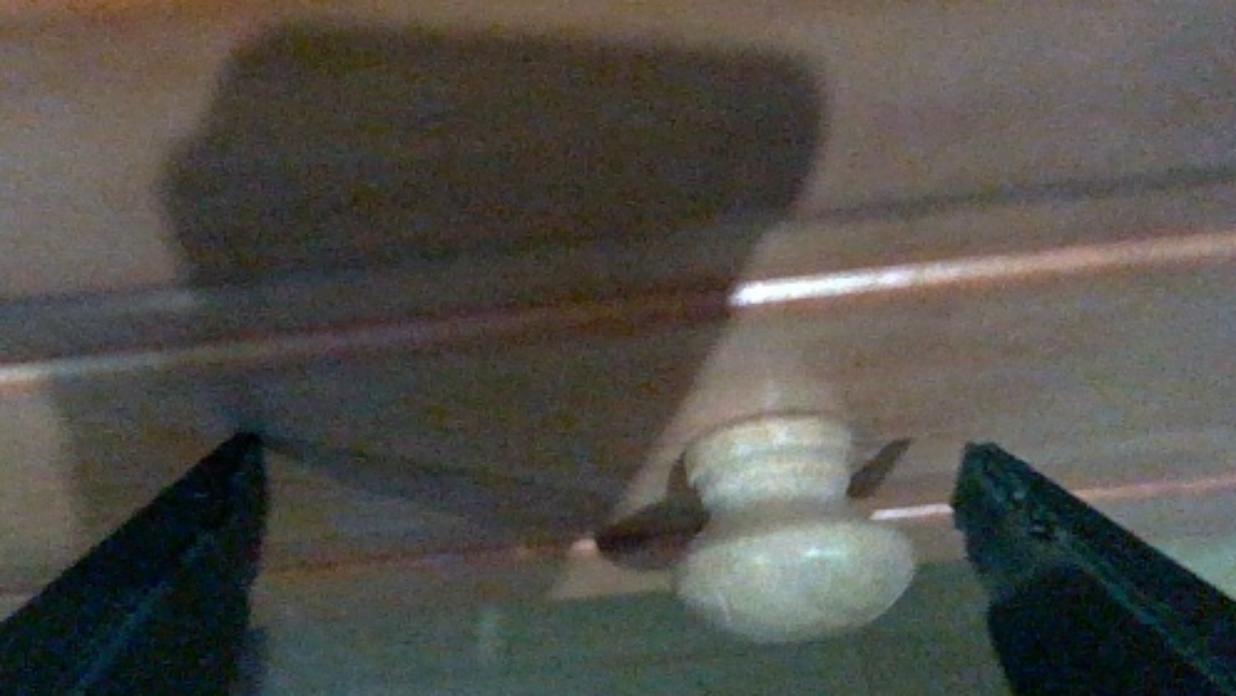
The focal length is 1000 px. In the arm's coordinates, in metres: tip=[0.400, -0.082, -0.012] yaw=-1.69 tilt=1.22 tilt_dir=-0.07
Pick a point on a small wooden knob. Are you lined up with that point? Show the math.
Small wooden knob: pixel (784, 565)
Going straight down, the gripper lands at: (603, 476)
Error right in the image: about 0.015 m
Error up in the image: about -0.011 m
Image right, in the arm's axes = (cos(yaw), sin(yaw)) = (cos(-1.69), sin(-1.69)) = (-0.119, -0.993)
Image up, in the arm's axes = (-sin(yaw), cos(yaw)) = (0.993, -0.119)
Move = error right * image right + error up * image up = 0.015 * (-0.119, -0.993) + (-0.011) * (0.993, -0.119) = (-0.013, -0.014) m
New position = tip + move = (0.400, -0.082) + (-0.013, -0.014) = (0.387, -0.096) m
Distance to move = sqrt((-0.013)^2 + (-0.014)^2) = 0.019 m
Lined up (within 0.02 m)? 0.019 < 0.02, so yes
